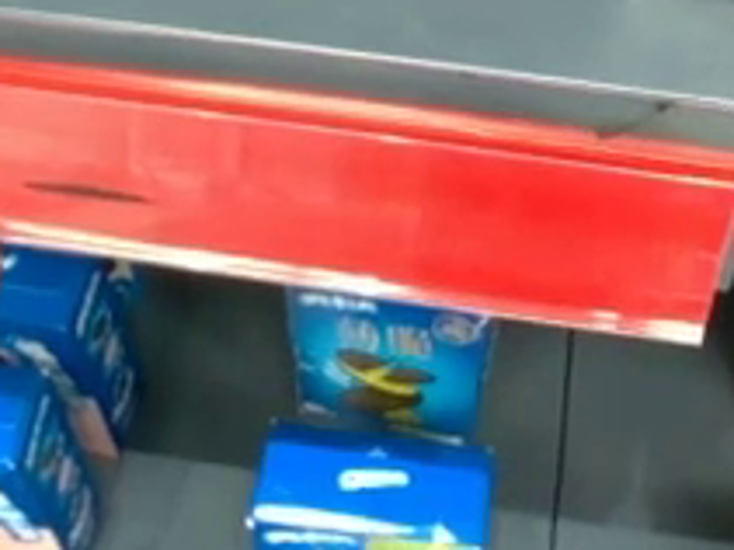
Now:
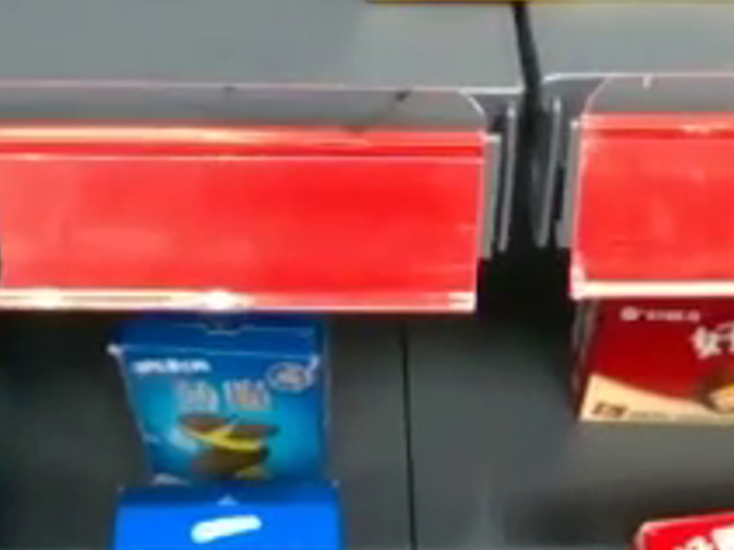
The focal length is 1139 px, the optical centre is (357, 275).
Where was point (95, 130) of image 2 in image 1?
[315, 99]
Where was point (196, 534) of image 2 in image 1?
[343, 481]
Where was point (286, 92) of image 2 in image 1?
[530, 82]
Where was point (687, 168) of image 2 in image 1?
out of view
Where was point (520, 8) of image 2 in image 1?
out of view
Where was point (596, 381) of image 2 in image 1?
out of view
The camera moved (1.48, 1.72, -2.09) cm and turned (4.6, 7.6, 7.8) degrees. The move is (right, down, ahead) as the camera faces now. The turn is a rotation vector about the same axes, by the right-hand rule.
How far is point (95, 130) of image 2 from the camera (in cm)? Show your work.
In image 1: (315, 99)
Lens distortion: small
Corrected for the turn = (315, 99) rotated by (-4.6, -7.6, -7.8) degrees = (146, 207)
Parallax in y = 207 − 130 = 77 px
Pixels from centre = 207 − 275 = -68 px
Depth = (focal length × move down − pixels from centre × move ahead) / parallax = (1139 × 1.72 − (-68) × (-2.09)) / 77 = (1959.08 − 142.12) / 77 = 1816.96 / 77 = 23.6 cm
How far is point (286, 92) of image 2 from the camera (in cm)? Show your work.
In image 1: (530, 82)
Lens distortion: small
Corrected for the turn = (530, 82) rotated by (-4.6, -7.6, -7.8) degrees = (356, 165)
Parallax in y = 165 − 92 = 73 px
Pixels from centre = 165 − 275 = -110 px
Depth = (focal length × move down − pixels from centre × move ahead) / parallax = (1139 × 1.72 − (-110) × (-2.09)) / 73 = (1959.08 − 229.9) / 73 = 1729.18 / 73 = 23.7 cm
